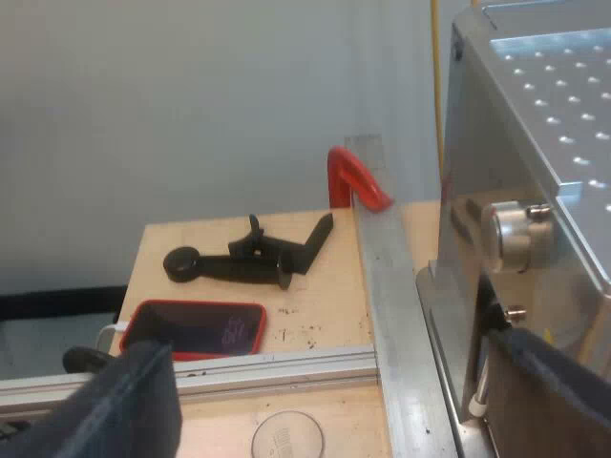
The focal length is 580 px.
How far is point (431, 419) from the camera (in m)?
0.47
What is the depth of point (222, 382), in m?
0.55
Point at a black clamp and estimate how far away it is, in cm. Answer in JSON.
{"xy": [247, 260], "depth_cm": 67.4}
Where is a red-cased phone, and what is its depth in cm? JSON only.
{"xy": [196, 327], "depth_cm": 61.7}
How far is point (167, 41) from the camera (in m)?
0.95
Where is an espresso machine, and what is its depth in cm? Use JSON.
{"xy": [535, 134], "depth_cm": 28.0}
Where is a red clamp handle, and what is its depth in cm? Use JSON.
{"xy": [355, 180], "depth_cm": 70.1}
